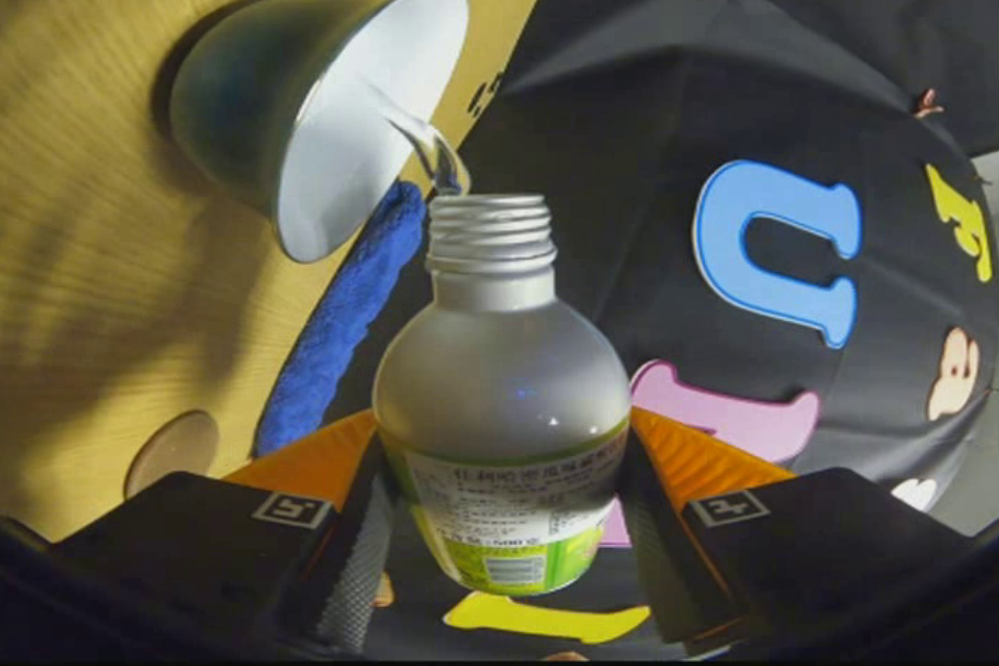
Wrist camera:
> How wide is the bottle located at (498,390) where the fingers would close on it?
The breadth of the bottle located at (498,390) is about 61 millimetres.
